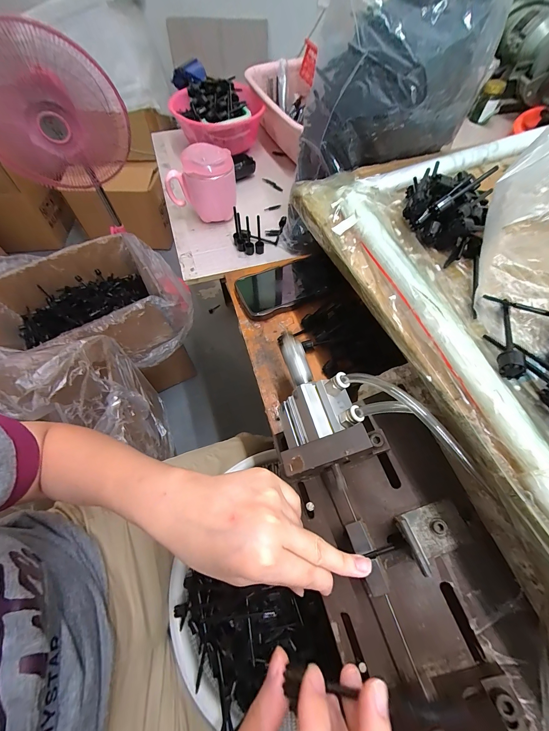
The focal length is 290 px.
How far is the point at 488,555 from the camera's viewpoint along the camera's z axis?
224 millimetres

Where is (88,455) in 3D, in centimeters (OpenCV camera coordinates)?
(-16.7, 8.1, 25.7)

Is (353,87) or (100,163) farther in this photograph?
(100,163)

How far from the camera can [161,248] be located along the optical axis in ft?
4.99

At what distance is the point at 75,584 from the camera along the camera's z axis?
29.6 cm

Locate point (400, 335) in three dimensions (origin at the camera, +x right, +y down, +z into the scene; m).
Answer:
(0.102, -0.024, 0.233)

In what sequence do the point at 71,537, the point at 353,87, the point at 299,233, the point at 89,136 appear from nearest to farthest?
1. the point at 353,87
2. the point at 71,537
3. the point at 299,233
4. the point at 89,136

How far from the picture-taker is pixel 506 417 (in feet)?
0.59

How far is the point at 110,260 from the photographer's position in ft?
3.04

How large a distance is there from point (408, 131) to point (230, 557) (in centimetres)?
45.4

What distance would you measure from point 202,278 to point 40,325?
0.76m

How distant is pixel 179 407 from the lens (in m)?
1.20

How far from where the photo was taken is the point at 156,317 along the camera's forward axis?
821mm

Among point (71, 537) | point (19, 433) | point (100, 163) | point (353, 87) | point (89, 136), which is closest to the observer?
point (19, 433)

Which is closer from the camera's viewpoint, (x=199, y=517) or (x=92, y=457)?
(x=199, y=517)

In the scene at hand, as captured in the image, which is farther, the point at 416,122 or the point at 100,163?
the point at 100,163

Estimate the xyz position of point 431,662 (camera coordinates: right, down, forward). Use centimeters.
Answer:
(11.6, 22.0, 21.0)

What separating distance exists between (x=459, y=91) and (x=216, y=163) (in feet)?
1.04

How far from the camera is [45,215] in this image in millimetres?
1442

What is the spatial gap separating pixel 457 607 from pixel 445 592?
11 millimetres

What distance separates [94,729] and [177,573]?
6.16 inches

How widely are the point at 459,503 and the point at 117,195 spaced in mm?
1569

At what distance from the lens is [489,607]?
21.2cm
